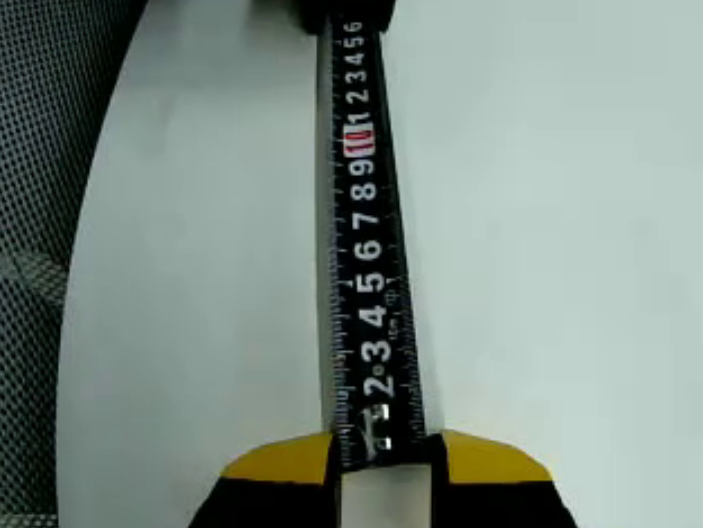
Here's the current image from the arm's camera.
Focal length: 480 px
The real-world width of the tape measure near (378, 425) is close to 2.1 centimeters.
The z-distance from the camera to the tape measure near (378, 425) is 10.8 centimeters.
